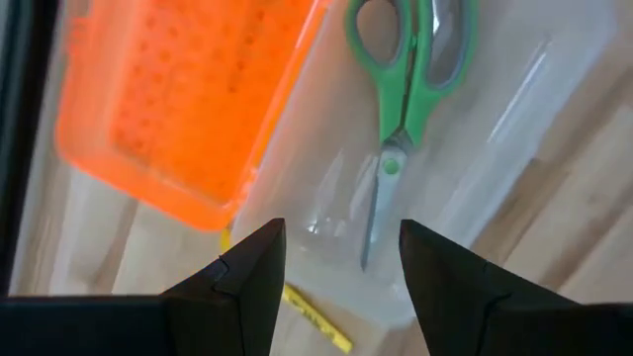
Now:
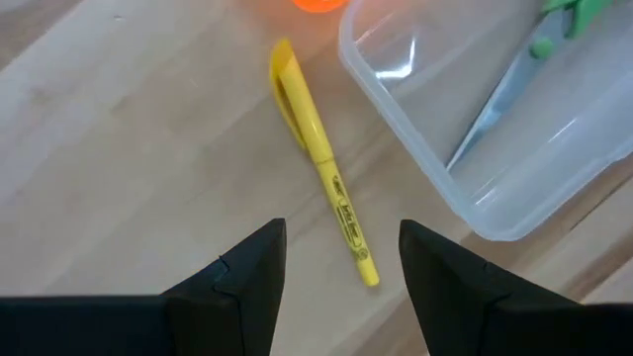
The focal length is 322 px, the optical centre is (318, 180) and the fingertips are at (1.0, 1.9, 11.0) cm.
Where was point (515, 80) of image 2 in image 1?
[385, 196]
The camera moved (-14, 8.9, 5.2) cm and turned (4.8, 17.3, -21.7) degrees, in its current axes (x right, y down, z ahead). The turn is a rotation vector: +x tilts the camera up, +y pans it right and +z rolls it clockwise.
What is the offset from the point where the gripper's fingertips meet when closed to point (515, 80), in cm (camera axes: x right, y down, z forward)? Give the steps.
In image 1: (385, 196)
Lens distortion: small
Corrected for the turn = (385, 196) rotated by (-4.8, -17.3, 21.7) degrees = (273, 228)
Shift in x = 273 − 515 = -242 px
Pixels from centre = 273 − 318 = -45 px
Depth = (focal length × move right − pixels from centre × move ahead) ÷ shift = (322 × (-14) − (-45) × 5.2) ÷ (-242) = (-4508 − (-234)) ÷ (-242) = -4274 ÷ (-242) = 17.7 cm
Right of the camera ≈ 11.0 cm
Down from the camera ≈ -5.6 cm
Offset = (right, down, depth) − fingertips = (11.0, -5.6, 17.7) − (1.0, 1.9, 11.0) = (10.0, -7.5, 6.7) cm
Between the fingers? no
